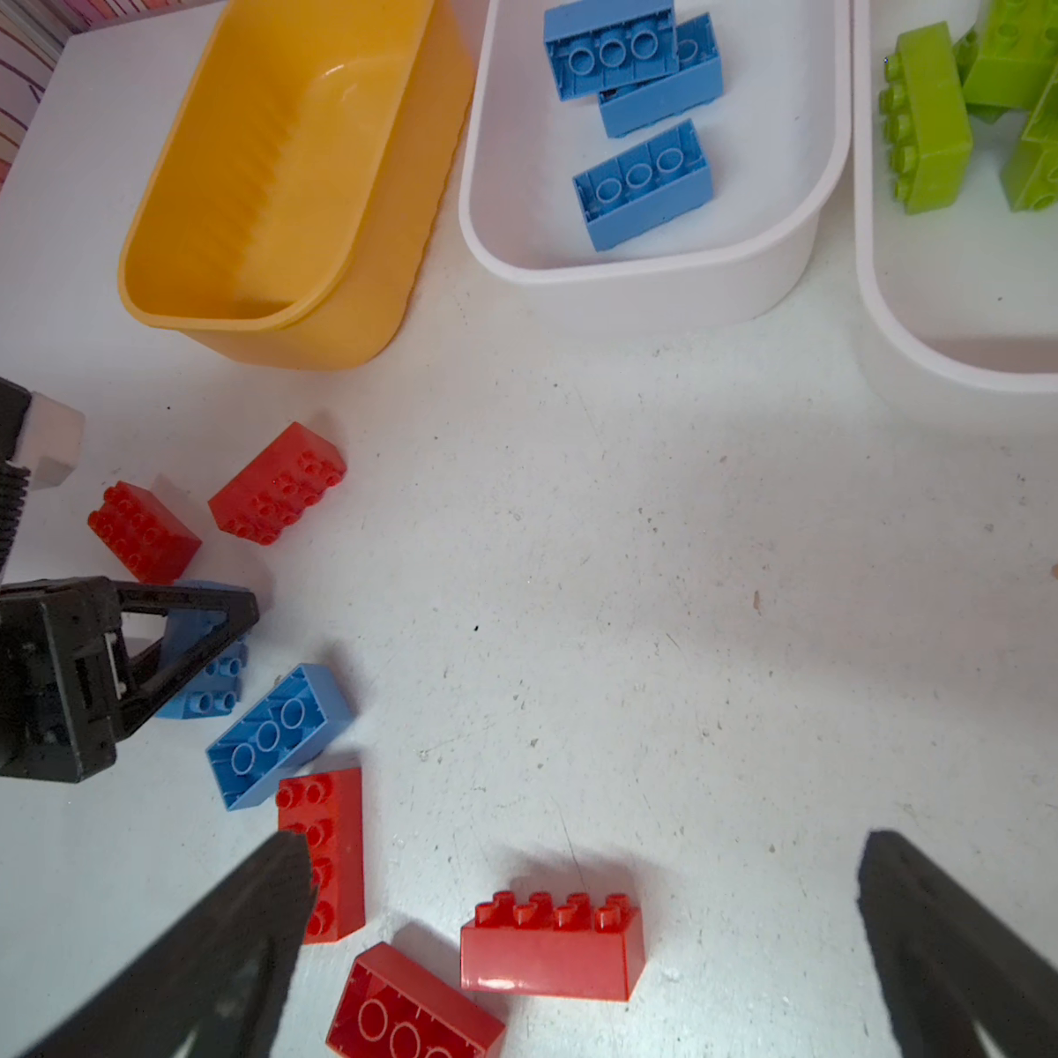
Q: In pixel coordinates where y counts downward from the top row, which of the red lego at column 296, row 468 or the blue studded plastic brick at column 649, row 185 has the smaller y value?
a: the blue studded plastic brick
b: the red lego
A: a
Q: To slide the red lego at column 296, row 468 to the nearest side edge of the photo, which way should it move, left or right?
a: right
b: left
A: b
Q: Suppose something hits the blue studded plastic brick at column 649, row 185 on the side opposite the red lego at column 296, row 468. Does the blue studded plastic brick at column 649, row 185 move right or left in the image?
a: right
b: left
A: b
Q: If rows were numbered upward starting from the bottom edge, which of the red lego at column 296, row 468 or the blue studded plastic brick at column 649, row 185 would be in a lower-numbered row?
a: the red lego
b: the blue studded plastic brick
A: a
